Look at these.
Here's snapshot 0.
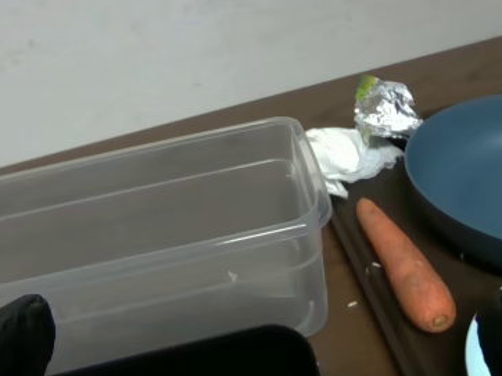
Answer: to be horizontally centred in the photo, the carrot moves left.
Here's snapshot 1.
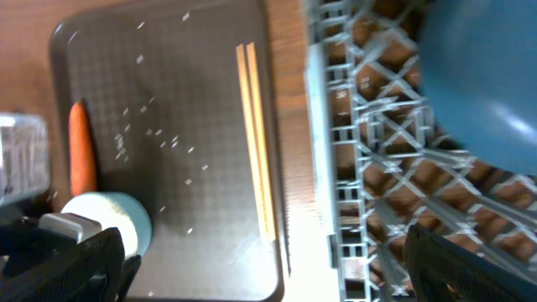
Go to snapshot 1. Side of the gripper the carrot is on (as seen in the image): left
